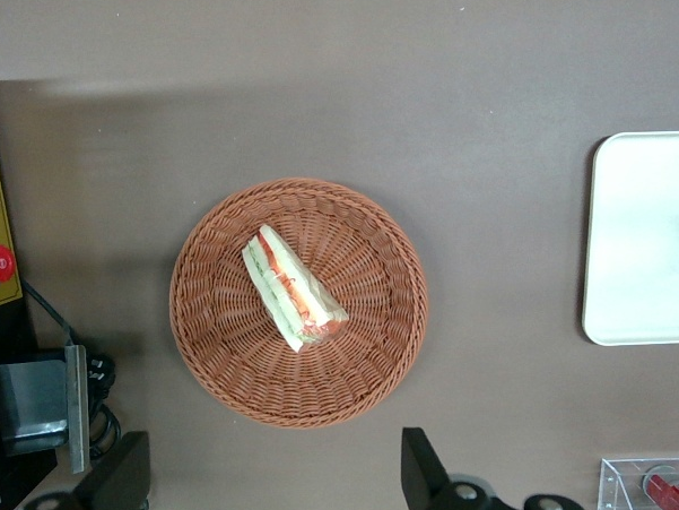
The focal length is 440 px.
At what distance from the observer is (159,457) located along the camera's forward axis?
0.58 m

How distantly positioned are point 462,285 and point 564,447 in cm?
27.0

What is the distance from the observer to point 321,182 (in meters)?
0.47

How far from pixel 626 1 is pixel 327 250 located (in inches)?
17.64

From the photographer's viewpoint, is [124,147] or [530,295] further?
[530,295]

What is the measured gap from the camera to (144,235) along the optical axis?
53.4 centimetres

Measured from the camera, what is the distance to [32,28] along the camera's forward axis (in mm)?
498

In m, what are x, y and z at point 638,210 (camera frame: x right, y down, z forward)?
(0.371, -0.055, 0.541)

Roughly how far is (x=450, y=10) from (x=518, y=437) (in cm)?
54.4

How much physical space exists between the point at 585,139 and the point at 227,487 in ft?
2.11

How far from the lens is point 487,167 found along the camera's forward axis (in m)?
0.53

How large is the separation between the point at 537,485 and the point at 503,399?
5.43 inches

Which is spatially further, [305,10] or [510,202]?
[510,202]

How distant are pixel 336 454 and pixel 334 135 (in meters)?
0.41

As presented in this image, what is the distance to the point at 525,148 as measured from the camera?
0.53 metres

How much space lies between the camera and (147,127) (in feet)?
1.69

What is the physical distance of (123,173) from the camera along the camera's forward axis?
1.715 feet

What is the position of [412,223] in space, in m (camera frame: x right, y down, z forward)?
(0.090, -0.039, 0.539)

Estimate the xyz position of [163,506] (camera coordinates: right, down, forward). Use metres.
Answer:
(-0.241, 0.343, 0.590)

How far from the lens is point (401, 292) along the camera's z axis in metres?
0.52
